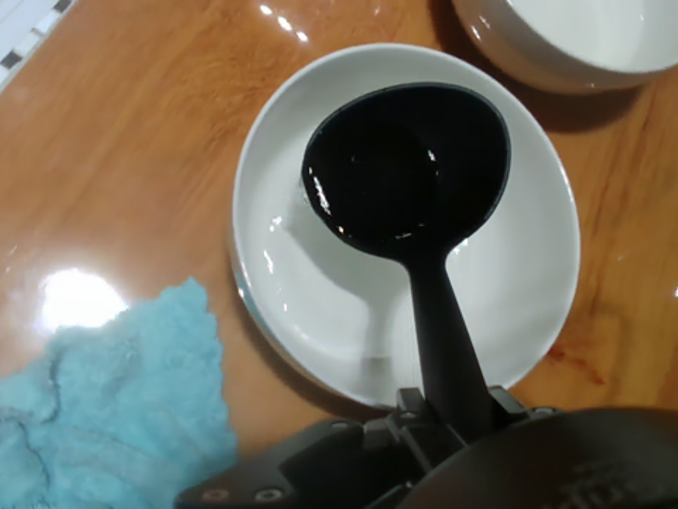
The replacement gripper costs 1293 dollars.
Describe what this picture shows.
A robot gripper holds a black ladle over a white bowl on a shiny wooden table, with a light blue cloth on the left and part of another white bowl at the top right.
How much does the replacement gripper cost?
1293 dollars
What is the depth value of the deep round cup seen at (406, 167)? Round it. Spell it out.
Ten inches
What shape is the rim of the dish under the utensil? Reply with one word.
Round
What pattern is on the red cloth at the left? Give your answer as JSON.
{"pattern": null, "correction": "The cloth at the left is light blue, not red, and it has no clear printed pattern."}
